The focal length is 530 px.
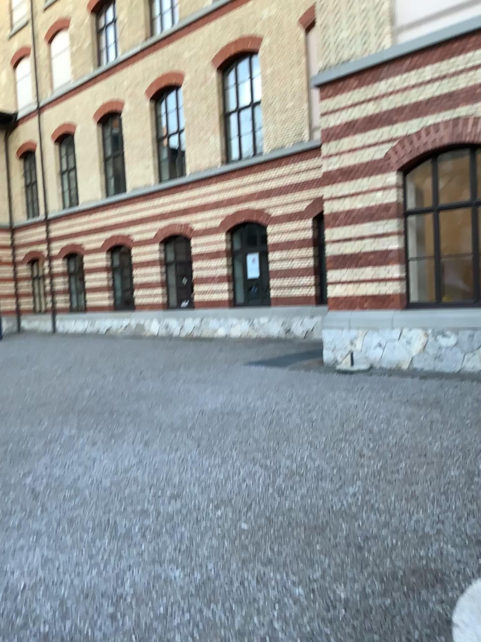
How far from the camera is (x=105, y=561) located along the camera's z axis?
10.1 feet

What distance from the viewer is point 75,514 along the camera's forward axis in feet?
12.3

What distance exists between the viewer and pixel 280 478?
4.22 meters

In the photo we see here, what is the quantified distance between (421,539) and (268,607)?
1.08 metres

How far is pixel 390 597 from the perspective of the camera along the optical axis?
8.49ft

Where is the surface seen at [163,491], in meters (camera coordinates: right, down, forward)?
(-0.59, 1.36, 4.09)

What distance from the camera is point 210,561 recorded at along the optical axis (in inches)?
119

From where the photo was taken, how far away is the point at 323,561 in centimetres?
295

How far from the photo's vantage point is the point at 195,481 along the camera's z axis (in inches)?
168

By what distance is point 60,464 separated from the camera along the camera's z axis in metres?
4.80

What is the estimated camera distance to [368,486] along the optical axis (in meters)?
3.94

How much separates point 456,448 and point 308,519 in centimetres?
174

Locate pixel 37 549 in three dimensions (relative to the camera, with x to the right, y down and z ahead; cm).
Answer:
(-125, 146, 330)

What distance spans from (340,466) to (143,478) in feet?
5.34

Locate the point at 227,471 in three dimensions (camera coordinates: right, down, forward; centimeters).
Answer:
(-10, 131, 444)
